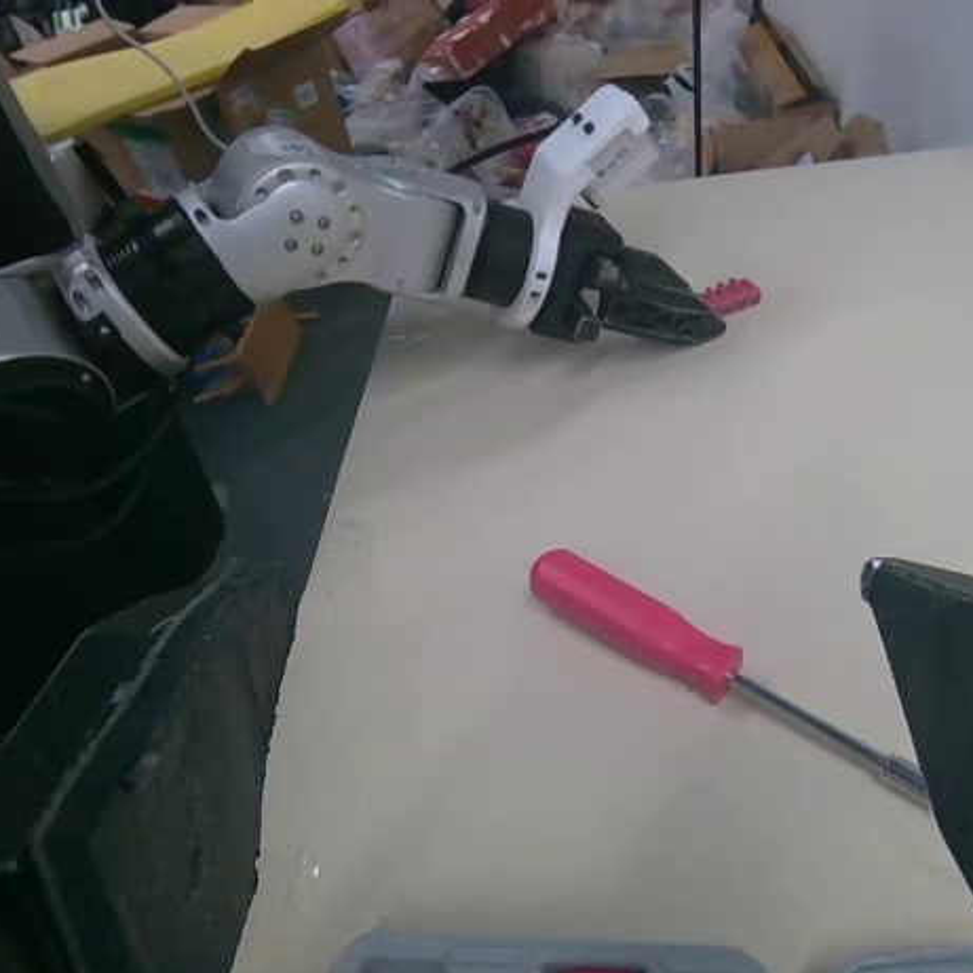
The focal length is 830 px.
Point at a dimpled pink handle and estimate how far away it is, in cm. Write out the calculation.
Position in the image: (581, 592)
Endpoints: (535, 566), (731, 678)
Apparent size = sqrt((731 - 535)^2 + (678 - 566)^2) = 226 px
Physical size ≈ 8.3 cm
Distance = focal length * physical size / apparent size = 830 * 8.3 / 226 = 30.5 cm
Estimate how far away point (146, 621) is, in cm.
7.4
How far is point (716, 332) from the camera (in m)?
0.433
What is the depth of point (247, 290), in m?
0.358
